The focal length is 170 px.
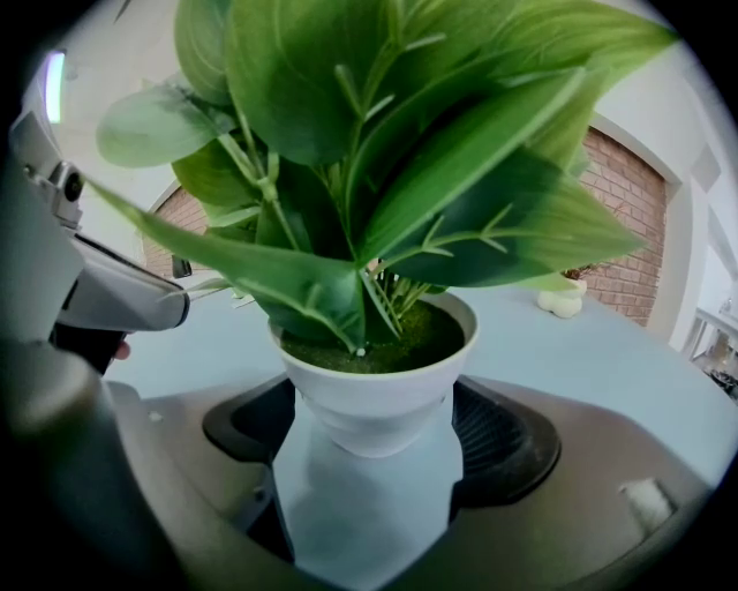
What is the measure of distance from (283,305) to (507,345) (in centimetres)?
25.2

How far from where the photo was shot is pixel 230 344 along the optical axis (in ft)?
0.66

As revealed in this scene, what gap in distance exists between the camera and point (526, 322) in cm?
23.4

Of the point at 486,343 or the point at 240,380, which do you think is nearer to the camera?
the point at 240,380

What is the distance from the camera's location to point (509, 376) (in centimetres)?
13.9

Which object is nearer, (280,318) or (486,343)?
(280,318)

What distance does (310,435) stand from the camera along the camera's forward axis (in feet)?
0.33

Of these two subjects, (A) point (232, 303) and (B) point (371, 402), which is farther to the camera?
(A) point (232, 303)

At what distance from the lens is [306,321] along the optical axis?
61mm

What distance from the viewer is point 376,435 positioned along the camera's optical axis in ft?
0.21

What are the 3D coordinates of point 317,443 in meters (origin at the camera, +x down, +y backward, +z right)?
(0.104, -0.094, -0.037)

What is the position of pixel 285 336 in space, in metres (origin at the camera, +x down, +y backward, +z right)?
(0.020, -0.072, -0.038)

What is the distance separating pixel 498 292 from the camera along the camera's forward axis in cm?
38.4

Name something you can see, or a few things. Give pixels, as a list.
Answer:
- small white pot [376, 394]

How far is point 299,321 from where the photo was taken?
0.203 feet

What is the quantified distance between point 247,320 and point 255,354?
0.12 metres

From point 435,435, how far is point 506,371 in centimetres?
10.8

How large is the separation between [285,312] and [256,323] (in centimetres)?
26.5
